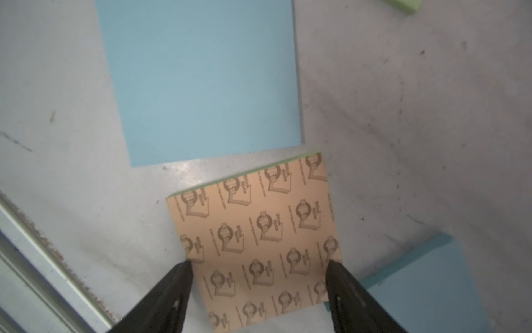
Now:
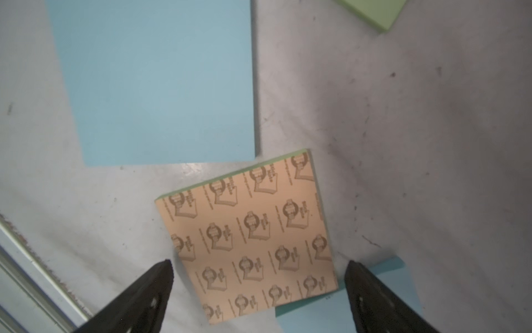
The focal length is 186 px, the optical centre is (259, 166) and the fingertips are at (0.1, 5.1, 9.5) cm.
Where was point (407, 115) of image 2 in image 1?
[438, 89]
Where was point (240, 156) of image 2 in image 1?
[285, 143]
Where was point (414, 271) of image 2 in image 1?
[463, 247]
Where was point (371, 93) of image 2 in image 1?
[403, 72]
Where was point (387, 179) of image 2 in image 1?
[426, 154]
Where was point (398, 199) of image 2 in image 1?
[437, 173]
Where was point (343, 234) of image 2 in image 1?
[388, 214]
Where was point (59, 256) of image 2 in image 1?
[96, 270]
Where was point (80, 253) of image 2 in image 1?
[120, 265]
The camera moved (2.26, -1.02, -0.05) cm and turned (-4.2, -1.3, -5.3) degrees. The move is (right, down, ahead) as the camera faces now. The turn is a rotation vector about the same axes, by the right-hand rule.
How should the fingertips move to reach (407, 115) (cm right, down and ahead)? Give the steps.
In image 1: (438, 89)
Lens distortion: small
Without the rotation = (438, 89) rotated by (4.2, 1.3, 5.3) degrees = (460, 89)
Shift in x = 460 − 407 = 53 px
Pixels from centre = 460 − 259 = 201 px
Depth = (focal length × move right − pixels from centre × move ahead) ÷ shift = (186 × 2.26 − 201 × (-0.05)) ÷ 53 = (420.36 − (-10.05)) ÷ 53 = 430.41 ÷ 53 = 8.1 cm
Right of the camera = (x − centre x) × depth ÷ focal length = (407 − 259) × 8.1 ÷ 186 = 6.4 cm
Down from the camera = (y − centre y) × depth ÷ focal length = (115 − 166) × 8.1 ÷ 186 = -2.2 cm
Offset = (right, down, depth) − fingertips = (6.4, -2.2, 8.1) − (0.1, 5.1, 9.5) = (6.3, -7.3, -1.4) cm
Would the fingertips close on that exact spot? no
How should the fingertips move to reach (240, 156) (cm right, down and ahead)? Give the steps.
In image 1: (285, 143)
Lens distortion: small
Without the rotation = (285, 143) rotated by (4.2, 1.3, 5.3) degrees = (292, 132)
Shift in x = 292 − 240 = 52 px
Pixels from centre = 292 − 259 = 33 px
Depth = (focal length × move right − pixels from centre × move ahead) ÷ shift = (186 × 2.26 − 33 × (-0.05)) ÷ 52 = (420.36 − (-1.65)) ÷ 52 = 422.01 ÷ 52 = 8.1 cm
Right of the camera = (x − centre x) × depth ÷ focal length = (240 − 259) × 8.1 ÷ 186 = -0.8 cm
Down from the camera = (y − centre y) × depth ÷ focal length = (156 − 166) × 8.1 ÷ 186 = -0.4 cm
Offset = (right, down, depth) − fingertips = (-0.8, -0.4, 8.1) − (0.1, 5.1, 9.5) = (-0.9, -5.5, -1.4) cm
Would the fingertips close on that exact spot? no
